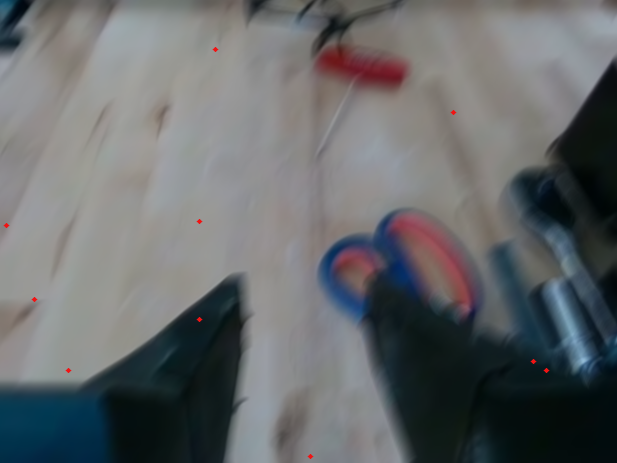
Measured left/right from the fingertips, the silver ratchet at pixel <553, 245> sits 0.160 metres to the right.
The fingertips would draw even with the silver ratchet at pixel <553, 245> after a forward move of 0.128 metres.
